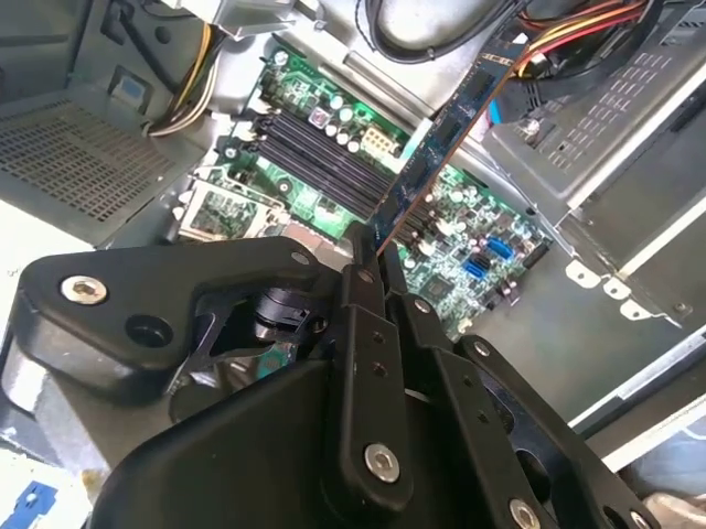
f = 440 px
Operator: Of pixel (66, 313) and the ram at (447, 138), which lies nearer to the camera?
Robot: Pixel (66, 313)
Operator: Let me know the depth of pixel (361, 284).
Robot: 0.121 m
Operator: Roughly how far is the ram at (447, 138) from pixel (364, 414) in the actual scene?
Robot: 0.097 m
